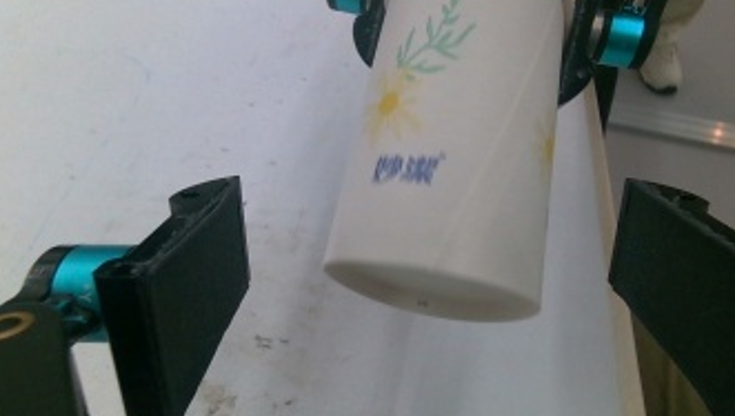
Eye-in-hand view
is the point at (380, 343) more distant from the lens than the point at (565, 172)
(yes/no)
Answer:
No.
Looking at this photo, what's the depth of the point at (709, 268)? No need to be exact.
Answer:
It's 7 centimetres away.
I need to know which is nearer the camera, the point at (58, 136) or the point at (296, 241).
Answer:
The point at (296, 241) is closer to the camera.
